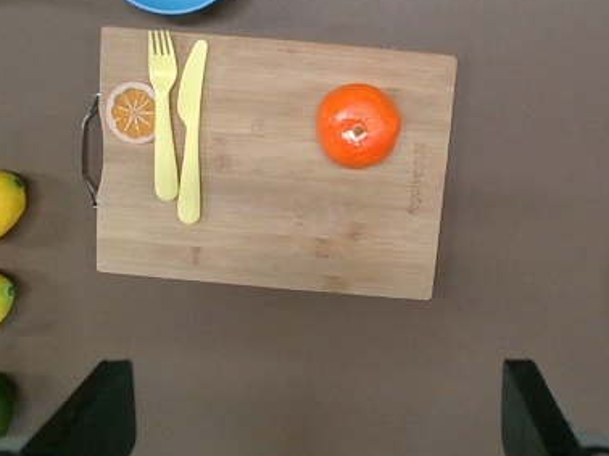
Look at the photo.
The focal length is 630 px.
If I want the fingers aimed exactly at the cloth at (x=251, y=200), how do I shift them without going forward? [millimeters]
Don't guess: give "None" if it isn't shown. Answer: None
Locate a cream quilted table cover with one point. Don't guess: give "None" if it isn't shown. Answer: None
